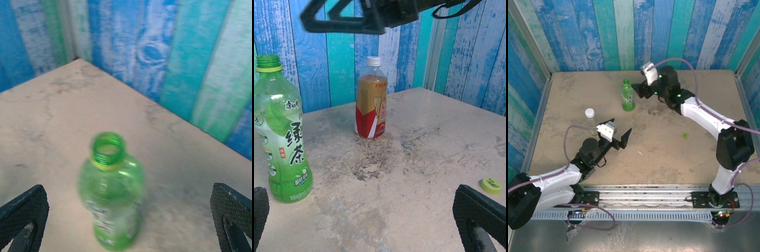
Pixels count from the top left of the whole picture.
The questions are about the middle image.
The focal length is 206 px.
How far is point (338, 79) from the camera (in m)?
0.658
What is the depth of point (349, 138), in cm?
49.6
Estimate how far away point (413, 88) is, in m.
0.842
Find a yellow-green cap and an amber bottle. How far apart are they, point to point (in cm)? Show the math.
Yellow-green cap: pixel (491, 185), depth ~ 34.9 cm
Amber bottle: pixel (371, 100), depth ~ 44.5 cm
Gap across the image ~ 25.6 cm
Depth gap = 44.5 - 34.9 = 9.6 cm
Straight-line distance = sqrt(gap across the image**2 + depth gap**2) = sqrt(25.6**2 + 9.6**2) = 27.3 cm
